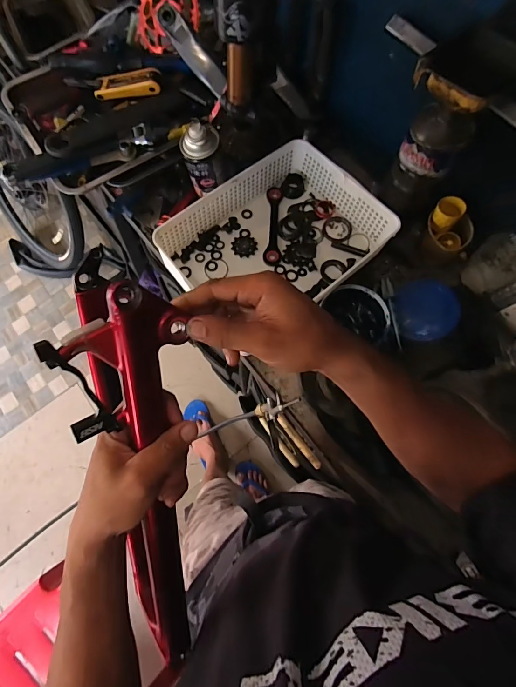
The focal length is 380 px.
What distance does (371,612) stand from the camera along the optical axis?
27.0 centimetres

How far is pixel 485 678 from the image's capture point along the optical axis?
208 millimetres

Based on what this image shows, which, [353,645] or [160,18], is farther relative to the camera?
[160,18]

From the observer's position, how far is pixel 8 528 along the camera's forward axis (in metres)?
1.322

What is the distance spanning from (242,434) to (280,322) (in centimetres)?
119.6

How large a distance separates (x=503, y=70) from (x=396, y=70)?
17.5cm

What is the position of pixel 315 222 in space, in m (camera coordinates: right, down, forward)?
(0.101, -0.224, 0.678)

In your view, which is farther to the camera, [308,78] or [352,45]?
[308,78]

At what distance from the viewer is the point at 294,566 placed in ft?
1.196

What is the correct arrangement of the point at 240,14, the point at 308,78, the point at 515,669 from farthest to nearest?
the point at 308,78, the point at 240,14, the point at 515,669

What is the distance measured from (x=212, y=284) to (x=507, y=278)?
559 millimetres

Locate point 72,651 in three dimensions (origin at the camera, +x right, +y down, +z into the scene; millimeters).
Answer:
(-158, 258, 320)

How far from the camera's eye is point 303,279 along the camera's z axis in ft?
2.118

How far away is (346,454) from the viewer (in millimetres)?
603

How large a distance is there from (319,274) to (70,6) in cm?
95.9

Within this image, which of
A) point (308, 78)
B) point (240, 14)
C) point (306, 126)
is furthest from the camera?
point (306, 126)

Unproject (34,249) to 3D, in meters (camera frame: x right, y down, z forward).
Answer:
(-1.019, -0.433, 1.576)

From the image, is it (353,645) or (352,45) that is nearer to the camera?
(353,645)

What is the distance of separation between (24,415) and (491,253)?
157.7cm

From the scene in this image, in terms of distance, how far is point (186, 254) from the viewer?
2.100ft

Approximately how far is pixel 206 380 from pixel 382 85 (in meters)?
1.127

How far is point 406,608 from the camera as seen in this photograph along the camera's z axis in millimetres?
268

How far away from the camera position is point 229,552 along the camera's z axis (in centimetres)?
56.4
